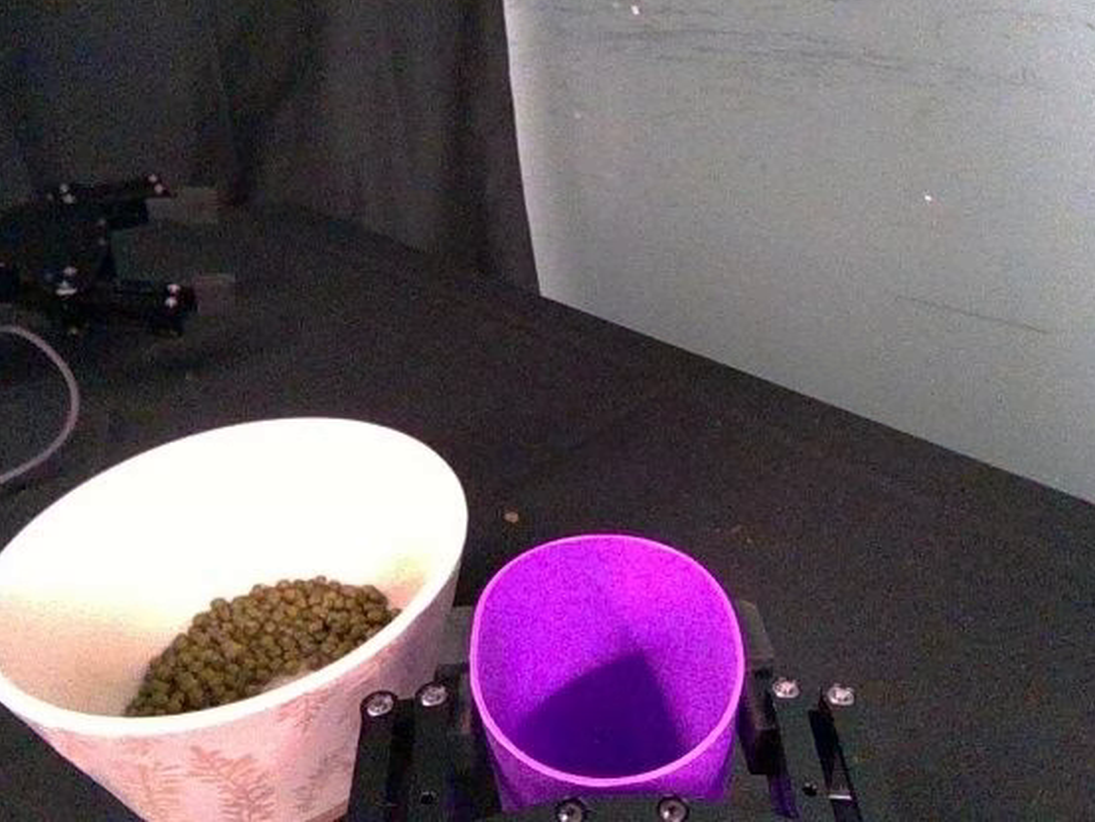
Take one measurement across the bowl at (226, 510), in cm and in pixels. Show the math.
True span: about 12.9 cm
Edge pixels: (104, 785), (341, 421)
Apparent span = sqrt((341 - 104)^2 + (785 - 421)^2) = 434 px
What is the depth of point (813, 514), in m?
0.348
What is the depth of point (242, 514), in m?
0.281
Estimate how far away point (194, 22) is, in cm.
75.9
